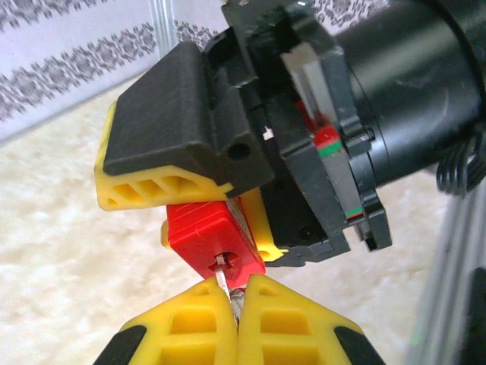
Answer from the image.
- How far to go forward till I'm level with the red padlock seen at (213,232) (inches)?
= 0.2
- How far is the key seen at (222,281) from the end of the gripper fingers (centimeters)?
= 0.9
